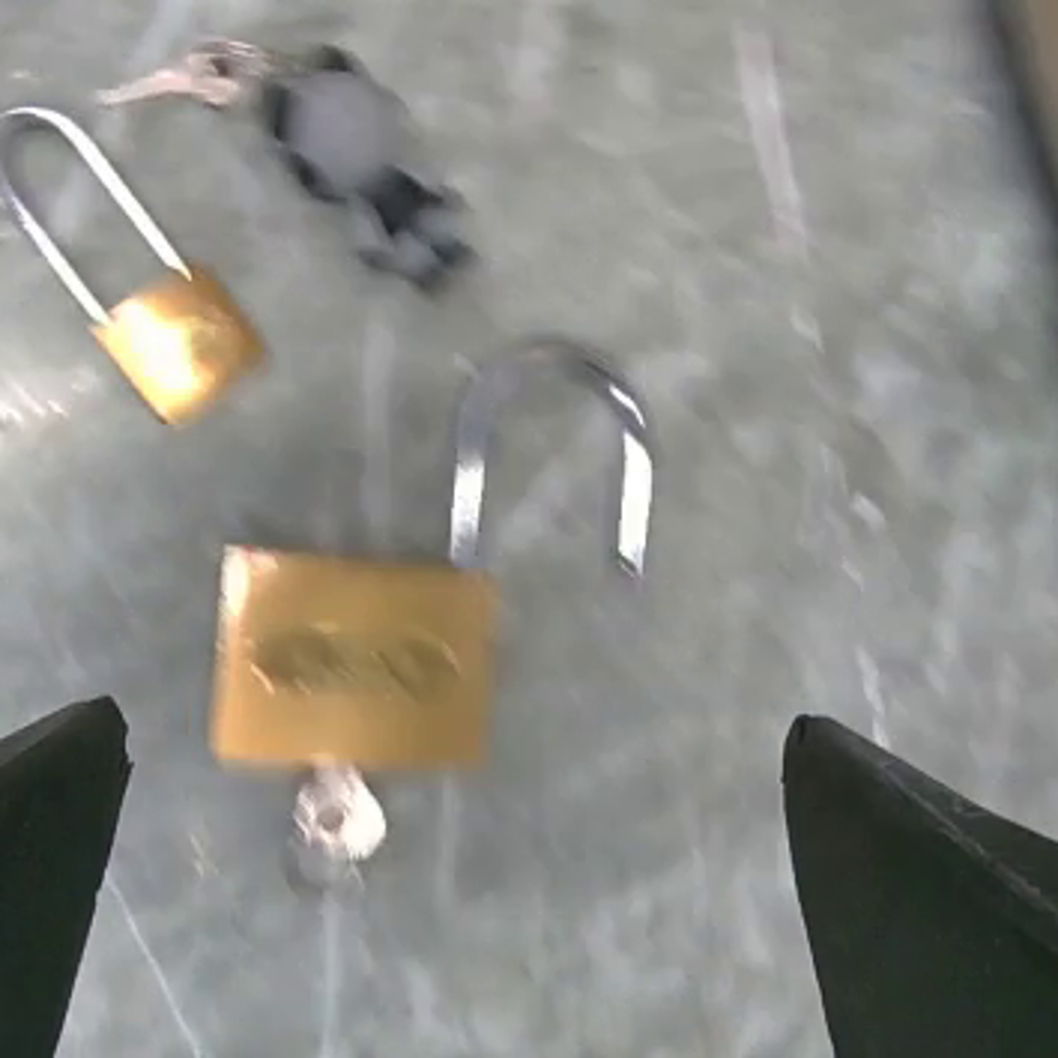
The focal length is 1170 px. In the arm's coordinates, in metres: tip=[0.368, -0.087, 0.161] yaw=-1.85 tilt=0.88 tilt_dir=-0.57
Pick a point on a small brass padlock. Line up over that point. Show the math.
Small brass padlock: pixel (354, 664)
Spot straight below the gripper: (291, 644)
Offset right in the image ≈ 0.015 m
Offset up in the image ≈ -0.005 m
Image right, in the arm's axes = (cos(yaw), sin(yaw)) = (cos(-1.85), sin(-1.85)) = (-0.276, -0.961)
Image up, in the arm's axes = (-sin(yaw), cos(yaw)) = (0.961, -0.276)
Move = offset right × image right + offset up × image up = 0.015 × (-0.276, -0.961) + (-0.005) × (0.961, -0.276) = (-0.009, -0.013) m
New position = tip + move = (0.368, -0.087) + (-0.009, -0.013) = (0.359, -0.100) m
Distance to move = √((-0.009)² + (-0.013)²) = 0.016 m
Lined up before the move (within 0.02 m)? 0.016 < 0.02, so yes
